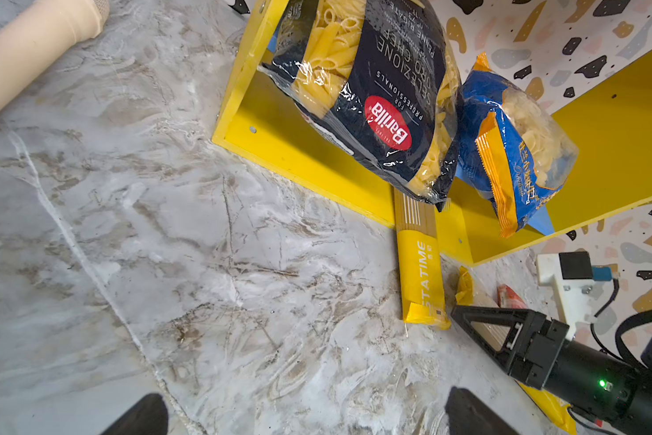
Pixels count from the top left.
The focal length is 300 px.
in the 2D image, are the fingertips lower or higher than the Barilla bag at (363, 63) lower
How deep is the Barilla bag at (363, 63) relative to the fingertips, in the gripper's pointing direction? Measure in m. 0.20 m
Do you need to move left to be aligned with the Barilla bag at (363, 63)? no
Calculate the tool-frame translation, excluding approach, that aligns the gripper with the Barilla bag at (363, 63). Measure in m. right by 0.05 m, up by 0.10 m
